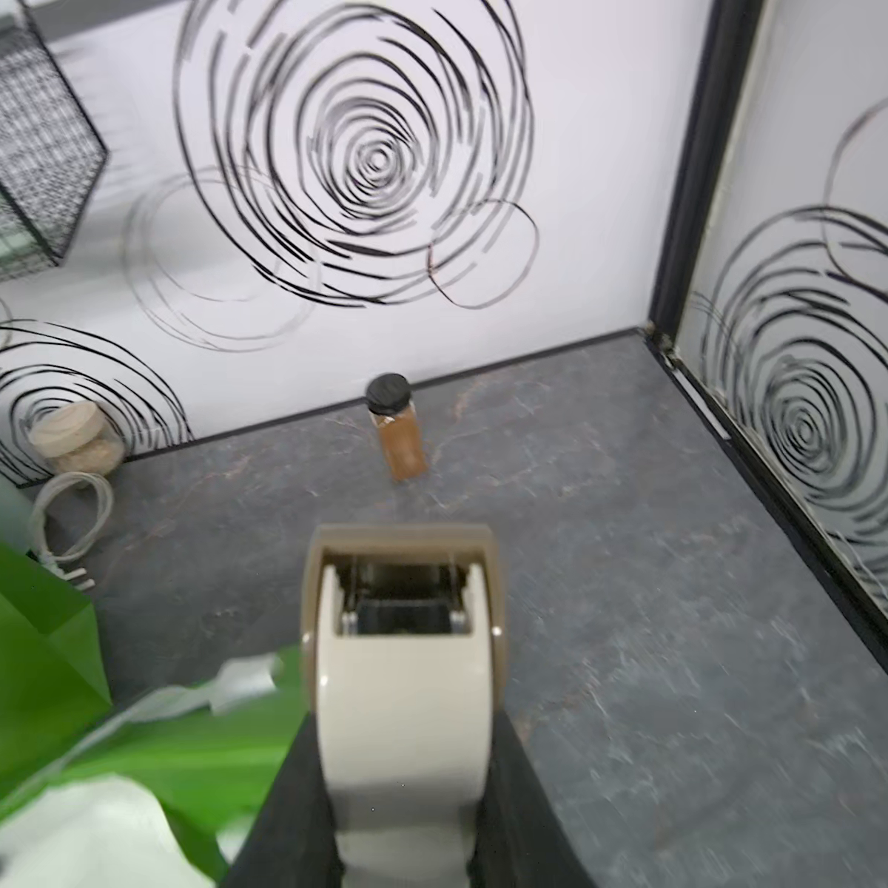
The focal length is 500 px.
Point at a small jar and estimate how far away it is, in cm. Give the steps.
Pixel: (388, 393)
Opposite edges: (381, 375), (415, 476)
Apparent span = sqrt((415 - 381)^2 + (476 - 375)^2) = 107 px
Physical span: about 10.8 cm
Distance = focal length * physical span / apparent span = 500 * 10.8 / 107 = 50.5 cm
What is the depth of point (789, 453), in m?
0.47
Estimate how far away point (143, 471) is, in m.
0.62
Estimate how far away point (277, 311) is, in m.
0.57
